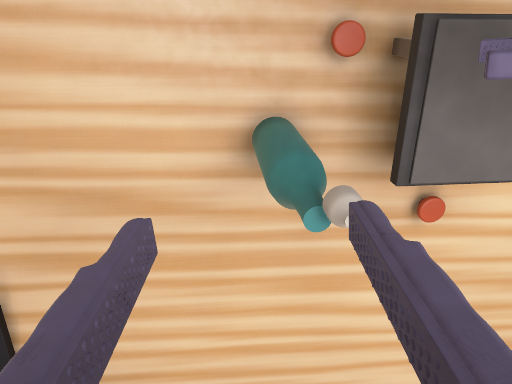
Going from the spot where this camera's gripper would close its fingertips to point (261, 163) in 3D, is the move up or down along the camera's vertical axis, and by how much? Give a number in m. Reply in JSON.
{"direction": "up", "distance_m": 0.048}

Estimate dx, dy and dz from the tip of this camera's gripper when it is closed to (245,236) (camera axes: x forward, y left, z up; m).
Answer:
(0.469, 0.015, -0.056)

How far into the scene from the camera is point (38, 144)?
54.4 centimetres

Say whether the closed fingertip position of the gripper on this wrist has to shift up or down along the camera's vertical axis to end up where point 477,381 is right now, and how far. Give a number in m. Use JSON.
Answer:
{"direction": "down", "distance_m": 0.021}

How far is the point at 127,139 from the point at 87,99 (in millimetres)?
71

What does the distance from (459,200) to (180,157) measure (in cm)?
45.1

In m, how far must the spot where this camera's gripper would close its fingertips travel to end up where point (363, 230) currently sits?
0.047

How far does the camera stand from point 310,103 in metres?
0.562

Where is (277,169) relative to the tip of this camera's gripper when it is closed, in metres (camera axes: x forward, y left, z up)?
(0.245, -0.024, 0.038)

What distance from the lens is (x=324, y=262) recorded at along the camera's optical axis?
2.208 ft

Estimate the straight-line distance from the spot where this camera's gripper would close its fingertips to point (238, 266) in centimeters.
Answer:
50.2

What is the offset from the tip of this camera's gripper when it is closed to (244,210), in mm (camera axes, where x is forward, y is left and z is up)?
(450, 16, -14)

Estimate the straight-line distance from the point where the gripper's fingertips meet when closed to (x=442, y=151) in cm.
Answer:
39.6

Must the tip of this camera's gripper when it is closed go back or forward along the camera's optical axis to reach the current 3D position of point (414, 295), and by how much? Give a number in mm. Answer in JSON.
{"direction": "back", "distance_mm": 65}

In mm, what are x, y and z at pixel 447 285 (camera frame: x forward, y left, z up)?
(104, -50, -24)

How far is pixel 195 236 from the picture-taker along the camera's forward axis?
2.056 ft

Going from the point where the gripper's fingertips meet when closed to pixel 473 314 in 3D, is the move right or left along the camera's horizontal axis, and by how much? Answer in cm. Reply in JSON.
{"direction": "right", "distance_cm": 5.3}

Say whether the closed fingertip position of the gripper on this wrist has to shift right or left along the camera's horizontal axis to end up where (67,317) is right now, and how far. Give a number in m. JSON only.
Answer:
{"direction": "left", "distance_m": 0.047}

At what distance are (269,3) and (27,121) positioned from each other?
0.351m

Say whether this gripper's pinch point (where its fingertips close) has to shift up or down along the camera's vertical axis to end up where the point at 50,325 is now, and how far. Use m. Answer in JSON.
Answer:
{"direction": "down", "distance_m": 0.019}
